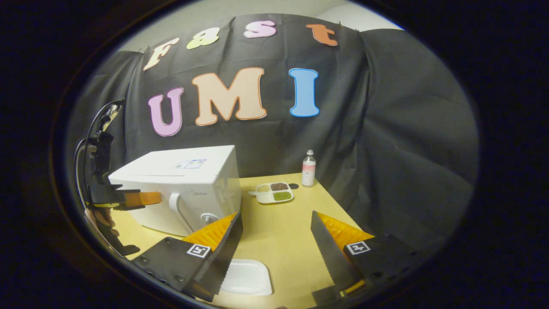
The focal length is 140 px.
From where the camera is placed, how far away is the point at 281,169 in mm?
750

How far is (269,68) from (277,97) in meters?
0.181

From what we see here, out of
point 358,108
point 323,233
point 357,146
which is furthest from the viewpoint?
point 357,146

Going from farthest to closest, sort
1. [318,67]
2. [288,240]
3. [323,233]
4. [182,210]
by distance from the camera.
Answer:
[318,67]
[288,240]
[182,210]
[323,233]

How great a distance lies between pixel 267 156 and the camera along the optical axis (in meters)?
0.714

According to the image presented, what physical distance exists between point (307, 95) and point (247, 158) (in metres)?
0.480

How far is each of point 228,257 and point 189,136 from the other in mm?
726

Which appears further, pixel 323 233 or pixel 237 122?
pixel 237 122

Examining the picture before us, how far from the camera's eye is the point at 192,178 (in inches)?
9.52

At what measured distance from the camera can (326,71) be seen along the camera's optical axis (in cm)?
56.7

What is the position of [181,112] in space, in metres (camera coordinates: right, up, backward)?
(-0.499, 0.274, -0.566)

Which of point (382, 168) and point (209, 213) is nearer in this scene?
point (209, 213)

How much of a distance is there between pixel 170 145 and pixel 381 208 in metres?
1.279

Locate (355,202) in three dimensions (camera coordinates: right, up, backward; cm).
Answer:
(54.3, -34.1, -77.4)

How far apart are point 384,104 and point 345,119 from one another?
26.4 centimetres

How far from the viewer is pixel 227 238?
0.294ft

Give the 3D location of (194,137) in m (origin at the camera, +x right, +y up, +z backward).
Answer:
(-0.429, 0.121, -0.631)

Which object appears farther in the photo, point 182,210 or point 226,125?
point 226,125

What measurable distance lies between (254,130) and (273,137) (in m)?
0.107

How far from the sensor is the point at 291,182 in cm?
67.3

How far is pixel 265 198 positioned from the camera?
1.765 feet

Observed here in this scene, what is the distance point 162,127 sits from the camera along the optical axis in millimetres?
578

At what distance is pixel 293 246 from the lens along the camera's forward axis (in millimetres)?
307
